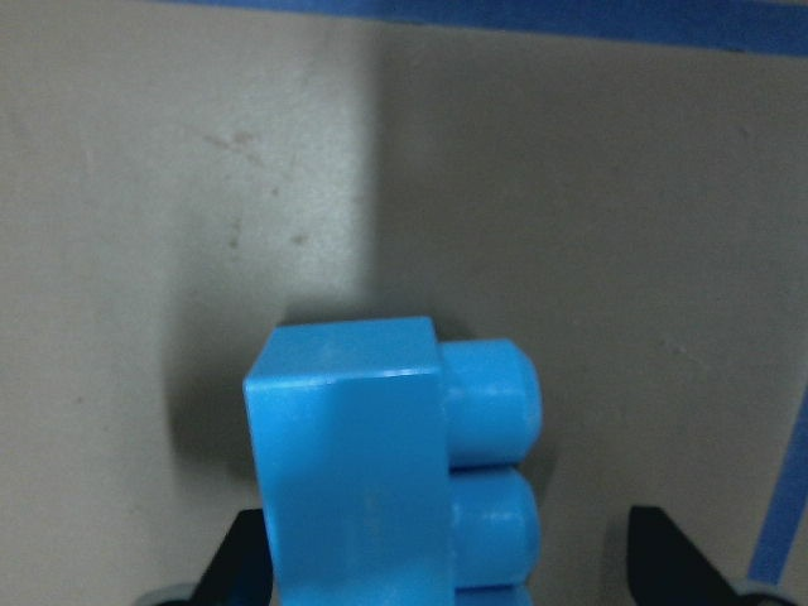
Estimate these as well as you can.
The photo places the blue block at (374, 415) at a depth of 11 cm.
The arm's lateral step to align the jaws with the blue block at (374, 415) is 2 cm to the left.
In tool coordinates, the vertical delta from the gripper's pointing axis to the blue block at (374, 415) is 4 cm up.
